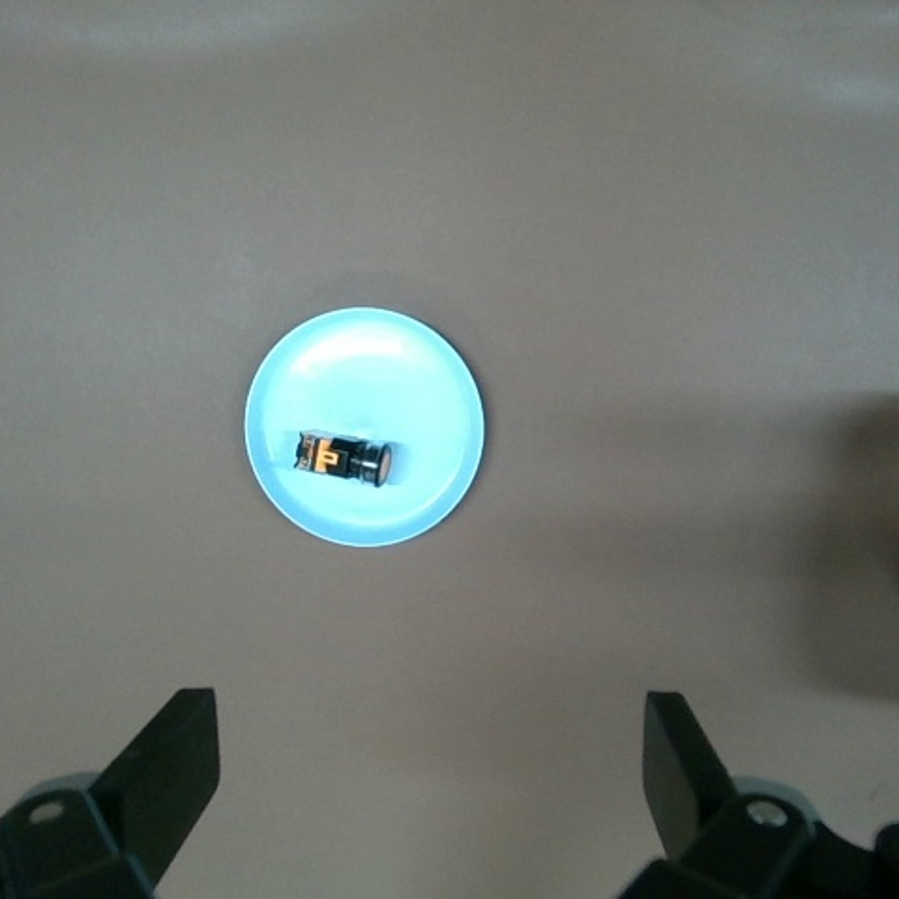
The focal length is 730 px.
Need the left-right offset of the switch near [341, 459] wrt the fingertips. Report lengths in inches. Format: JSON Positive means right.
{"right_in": -4}
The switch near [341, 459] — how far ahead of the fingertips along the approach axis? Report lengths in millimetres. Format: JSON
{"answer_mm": 383}
